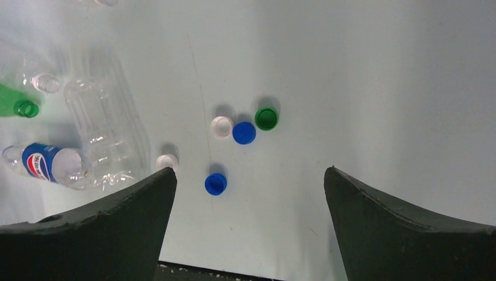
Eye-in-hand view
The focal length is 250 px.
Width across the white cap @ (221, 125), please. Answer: around 1.2 inches
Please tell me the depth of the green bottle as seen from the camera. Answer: around 16.8 inches
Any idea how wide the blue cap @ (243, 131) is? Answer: around 1.2 inches
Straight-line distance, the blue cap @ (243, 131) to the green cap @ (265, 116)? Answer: around 1.4 inches
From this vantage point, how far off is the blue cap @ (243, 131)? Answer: around 13.2 inches
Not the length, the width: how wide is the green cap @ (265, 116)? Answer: around 1.2 inches
